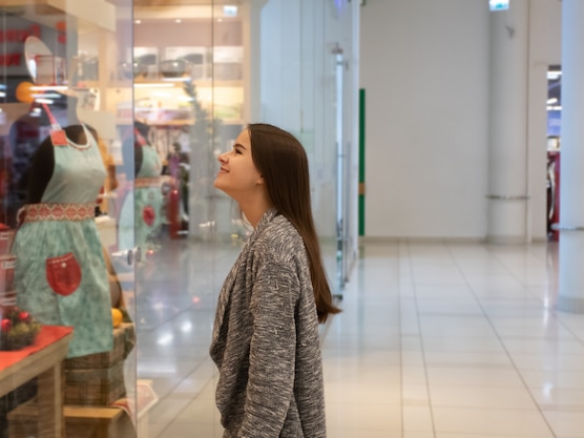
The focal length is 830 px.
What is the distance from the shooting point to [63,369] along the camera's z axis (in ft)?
8.97

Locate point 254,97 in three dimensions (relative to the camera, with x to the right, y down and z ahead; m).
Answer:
(-0.18, -0.58, 3.98)

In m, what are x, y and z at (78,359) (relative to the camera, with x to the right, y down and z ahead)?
(-0.74, 0.49, 2.90)

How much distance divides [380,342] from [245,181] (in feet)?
14.4

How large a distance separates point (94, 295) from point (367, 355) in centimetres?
302

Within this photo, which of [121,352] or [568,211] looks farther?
[568,211]

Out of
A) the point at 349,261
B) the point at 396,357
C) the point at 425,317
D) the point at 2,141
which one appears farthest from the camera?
the point at 349,261

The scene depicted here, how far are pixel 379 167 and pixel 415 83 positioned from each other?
155cm

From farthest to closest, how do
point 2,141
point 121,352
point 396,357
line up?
point 396,357, point 121,352, point 2,141

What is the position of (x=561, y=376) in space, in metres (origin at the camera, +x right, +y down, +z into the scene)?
(1.62, 0.95, 4.98)

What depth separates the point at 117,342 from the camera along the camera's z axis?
3.16m

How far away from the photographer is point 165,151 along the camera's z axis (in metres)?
5.03

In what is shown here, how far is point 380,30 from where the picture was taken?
46.4 feet

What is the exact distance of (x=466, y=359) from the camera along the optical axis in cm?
546

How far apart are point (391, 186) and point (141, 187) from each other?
1008 centimetres

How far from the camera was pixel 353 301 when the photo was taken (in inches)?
307

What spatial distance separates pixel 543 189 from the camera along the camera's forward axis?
1385 centimetres

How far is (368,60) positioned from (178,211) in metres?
9.88

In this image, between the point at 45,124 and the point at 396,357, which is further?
the point at 396,357

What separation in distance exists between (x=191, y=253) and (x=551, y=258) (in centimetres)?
787

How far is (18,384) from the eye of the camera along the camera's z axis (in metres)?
2.27

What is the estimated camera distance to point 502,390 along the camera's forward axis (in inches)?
185

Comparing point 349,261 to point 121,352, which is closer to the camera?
point 121,352
